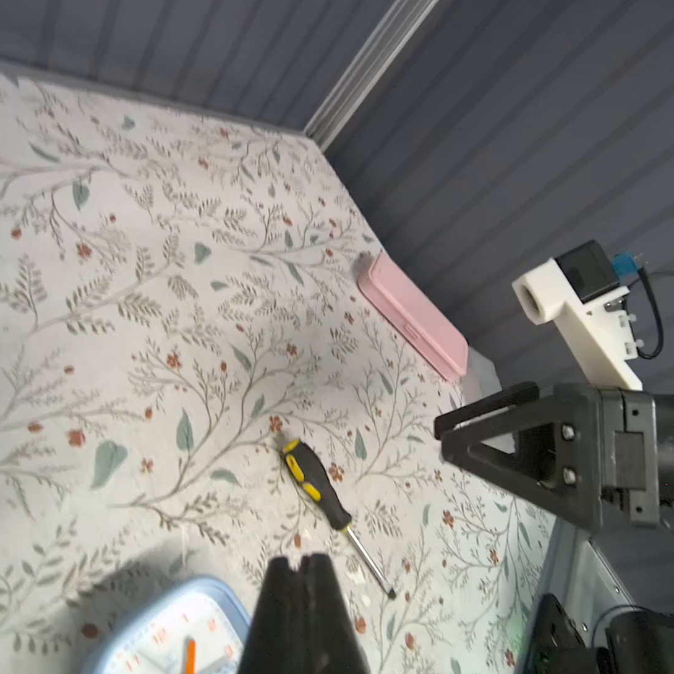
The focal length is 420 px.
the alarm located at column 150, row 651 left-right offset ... 7.4cm left.
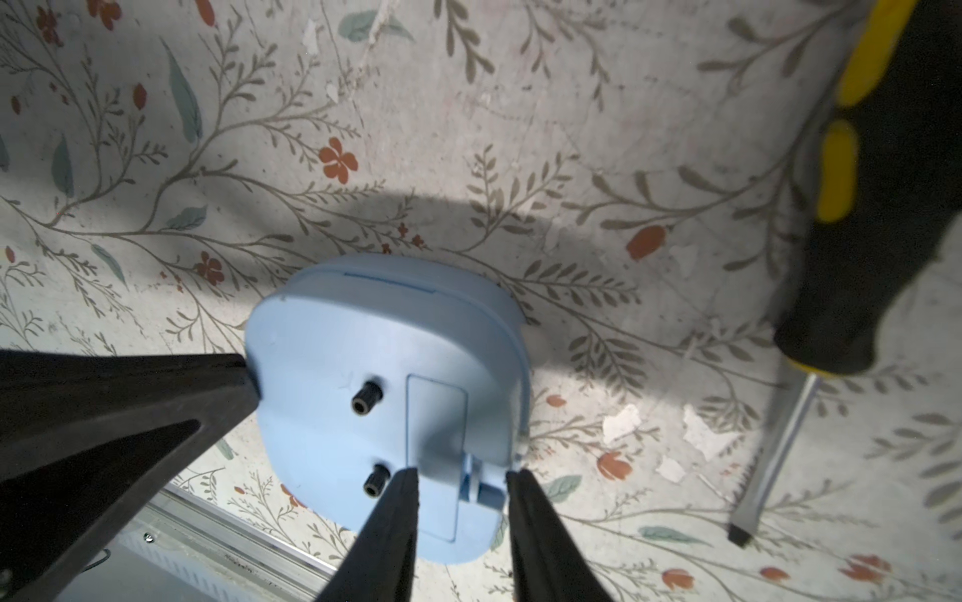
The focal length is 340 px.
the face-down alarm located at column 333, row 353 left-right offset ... 4.0cm left.
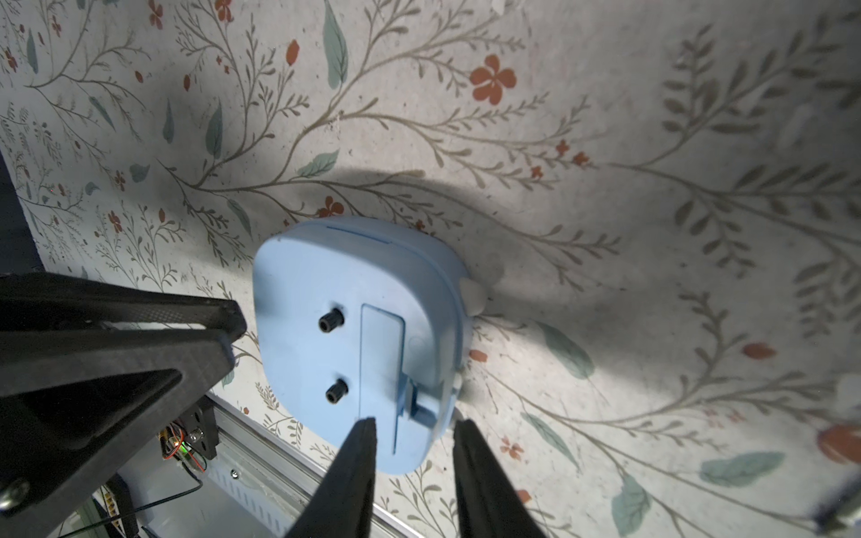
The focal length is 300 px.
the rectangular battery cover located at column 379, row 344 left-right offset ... 1.4cm left.
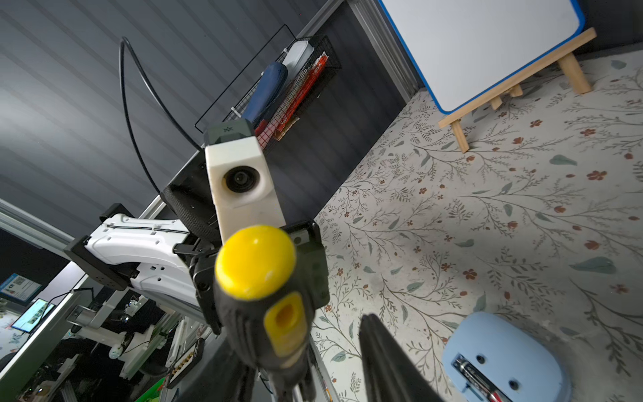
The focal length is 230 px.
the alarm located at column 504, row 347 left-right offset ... 20.4cm right.
